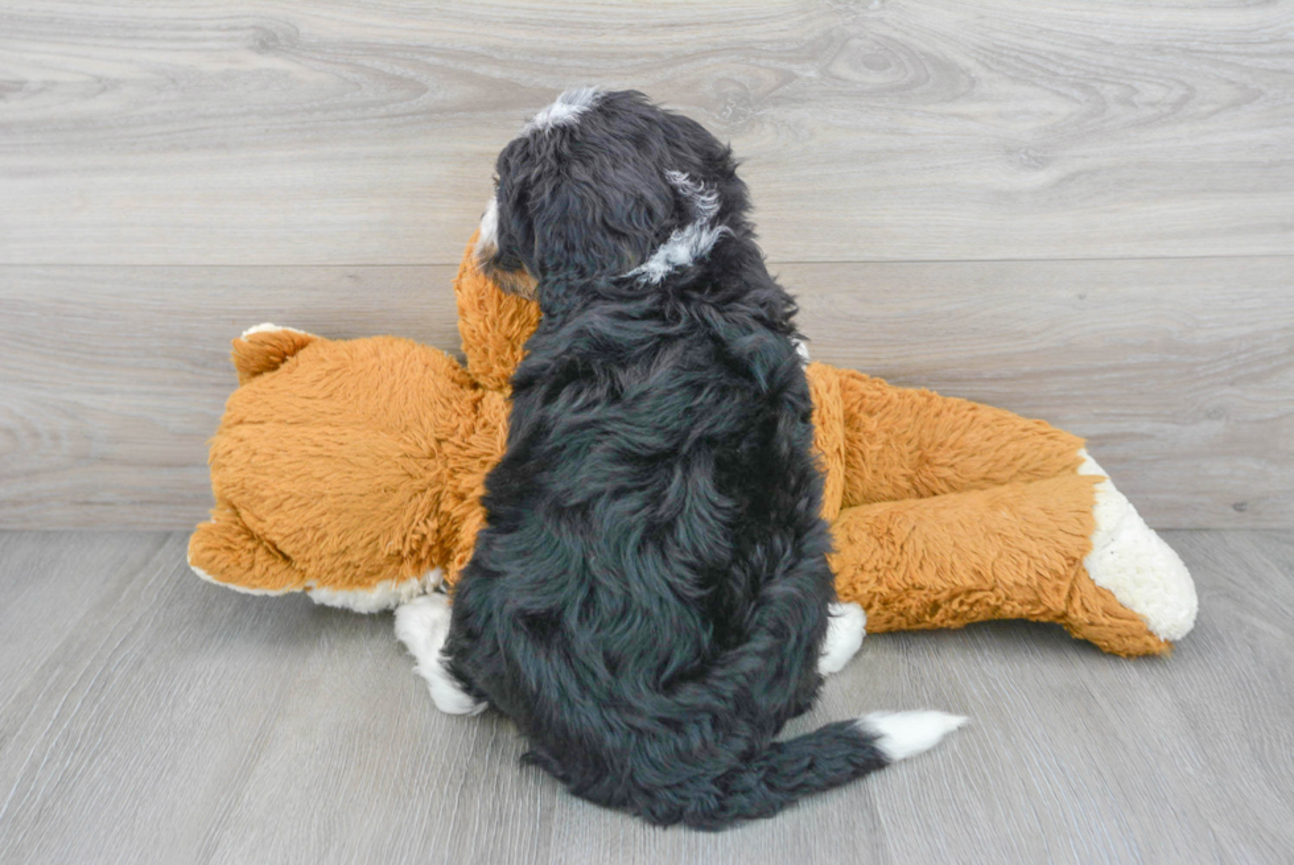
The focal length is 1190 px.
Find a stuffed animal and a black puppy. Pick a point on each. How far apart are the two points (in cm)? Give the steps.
Stuffed animal: pixel (886, 450), depth ≈ 70.7 cm
Black puppy: pixel (651, 491), depth ≈ 53.1 cm
Difference in the image plane ≈ 14.1 cm
Depth difference = 70.7 - 53.1 = 17.6 cm
Distance = sqrt(difference in the image plane^2 + depth difference^2) = sqrt(14.1^2 + 17.6^2) = 22.6 cm
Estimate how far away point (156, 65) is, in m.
0.69
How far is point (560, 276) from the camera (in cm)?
55.4
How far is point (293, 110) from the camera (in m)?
0.69
